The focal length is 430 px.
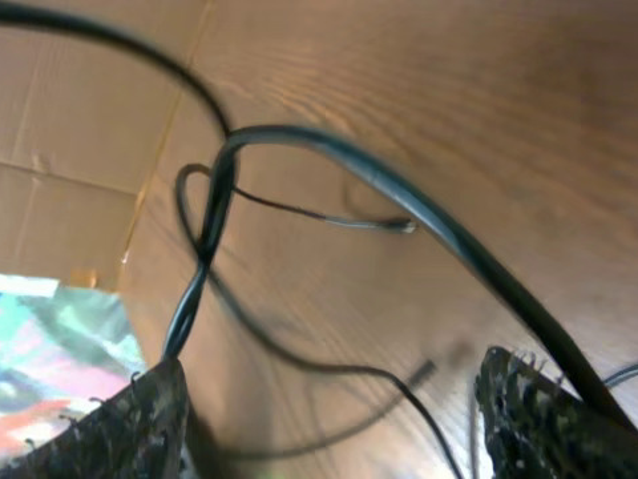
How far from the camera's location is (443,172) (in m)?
0.320

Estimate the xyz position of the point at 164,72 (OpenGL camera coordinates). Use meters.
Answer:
(-0.280, 0.303, -0.779)

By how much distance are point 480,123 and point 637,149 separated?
100 millimetres

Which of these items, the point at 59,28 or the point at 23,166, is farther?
the point at 23,166

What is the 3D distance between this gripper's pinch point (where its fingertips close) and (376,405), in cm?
25.6

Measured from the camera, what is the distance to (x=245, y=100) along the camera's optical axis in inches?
22.93

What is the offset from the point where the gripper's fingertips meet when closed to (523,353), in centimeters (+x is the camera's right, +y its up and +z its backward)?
(12.1, -3.3, -15.9)

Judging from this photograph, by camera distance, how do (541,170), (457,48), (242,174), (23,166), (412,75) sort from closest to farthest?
(541,170)
(457,48)
(412,75)
(242,174)
(23,166)

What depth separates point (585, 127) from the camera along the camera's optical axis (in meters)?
0.249

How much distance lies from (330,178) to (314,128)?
0.068 m

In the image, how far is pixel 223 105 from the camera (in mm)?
632

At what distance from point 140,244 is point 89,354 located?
33.3 centimetres

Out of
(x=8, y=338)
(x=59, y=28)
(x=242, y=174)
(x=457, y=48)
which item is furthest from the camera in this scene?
(x=8, y=338)

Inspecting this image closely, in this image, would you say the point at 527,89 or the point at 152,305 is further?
the point at 152,305

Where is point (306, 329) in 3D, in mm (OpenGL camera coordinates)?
(-12, -84, -405)

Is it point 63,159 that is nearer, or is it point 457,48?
point 457,48

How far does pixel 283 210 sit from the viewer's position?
18.42 inches

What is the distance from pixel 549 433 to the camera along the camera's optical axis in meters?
0.066

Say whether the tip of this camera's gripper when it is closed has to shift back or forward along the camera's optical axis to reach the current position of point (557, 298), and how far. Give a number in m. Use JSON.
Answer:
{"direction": "forward", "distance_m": 0.150}

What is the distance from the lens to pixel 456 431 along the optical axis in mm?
277

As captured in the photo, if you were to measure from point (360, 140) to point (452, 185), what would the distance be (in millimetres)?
113

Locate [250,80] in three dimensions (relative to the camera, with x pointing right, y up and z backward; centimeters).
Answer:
(-9.2, 21.5, -58.3)

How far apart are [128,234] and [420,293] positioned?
2.372 feet

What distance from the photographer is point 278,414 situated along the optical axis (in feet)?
1.366

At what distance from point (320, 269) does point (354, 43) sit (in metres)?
0.226

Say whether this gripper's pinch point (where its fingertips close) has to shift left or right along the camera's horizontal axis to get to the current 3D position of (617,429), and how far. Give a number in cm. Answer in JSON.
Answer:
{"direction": "right", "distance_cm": 4.3}

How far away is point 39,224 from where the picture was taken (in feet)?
2.593
